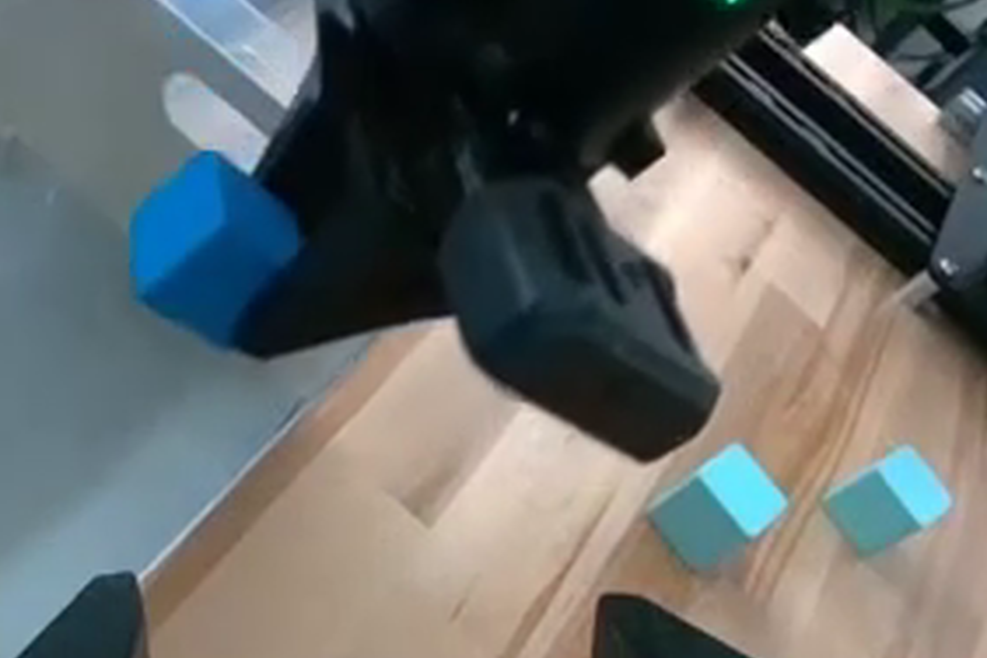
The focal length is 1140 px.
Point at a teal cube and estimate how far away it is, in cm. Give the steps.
Location: (722, 509)
Endpoints: (671, 549), (764, 474)
Size in pixels = √((764 - 671)² + (549 - 474)²) = 119 px
Actual size ≈ 4.1 cm
Depth = focal length × actual size / size in pixels = 1140 × 4.1 / 119 = 39.3 cm
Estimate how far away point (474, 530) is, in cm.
37.3
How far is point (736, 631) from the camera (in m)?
0.402
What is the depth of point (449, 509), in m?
0.373
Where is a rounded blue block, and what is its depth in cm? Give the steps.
Location: (218, 229)
Endpoints: (146, 203), (265, 289)
Size in pixels = √((265 - 146)² + (289 - 203)²) = 147 px
Actual size ≈ 3.3 cm
Depth = focal length × actual size / size in pixels = 1140 × 3.3 / 147 = 25.6 cm
